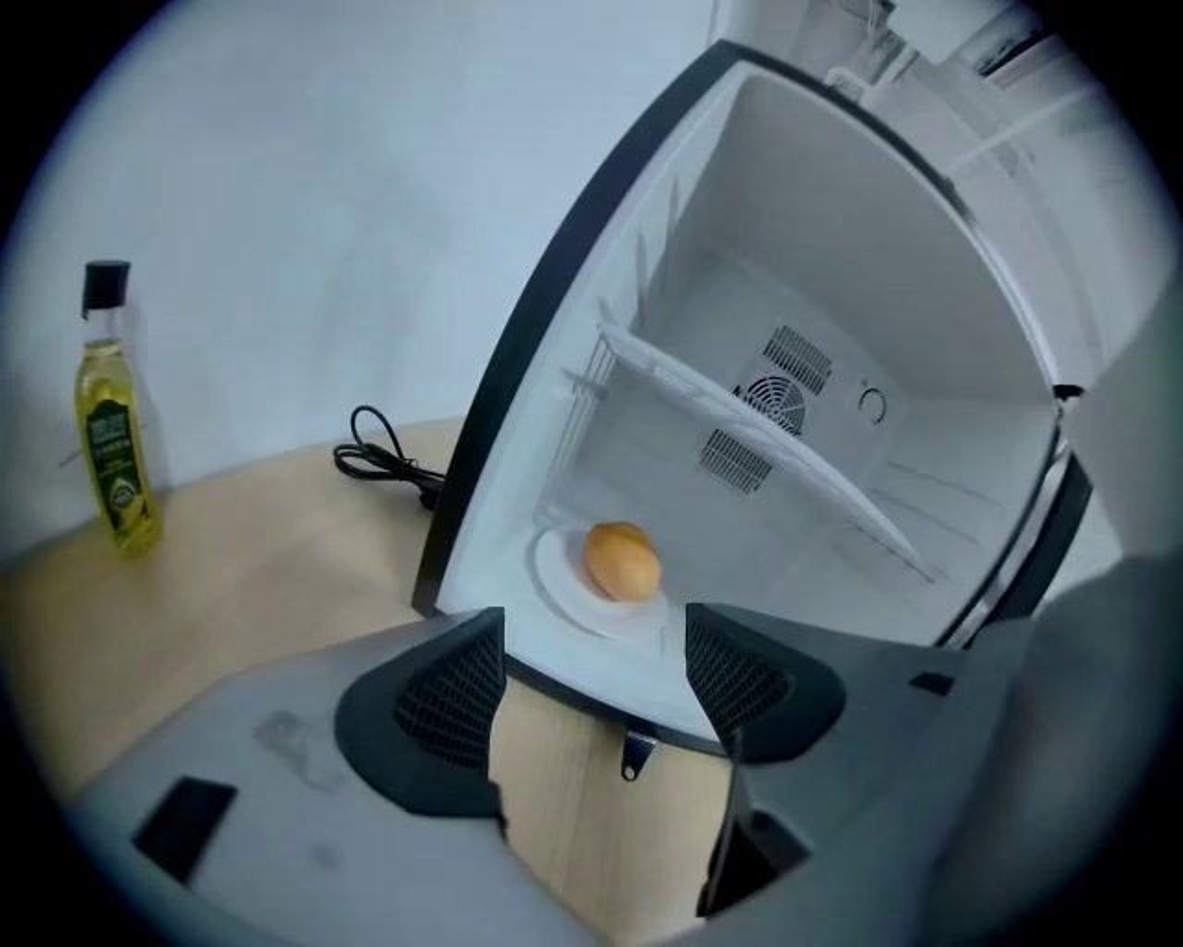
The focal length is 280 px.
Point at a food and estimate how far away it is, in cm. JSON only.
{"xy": [621, 561], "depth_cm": 25.2}
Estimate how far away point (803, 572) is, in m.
0.32
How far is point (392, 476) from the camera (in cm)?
29.3
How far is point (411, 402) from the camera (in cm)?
43.9
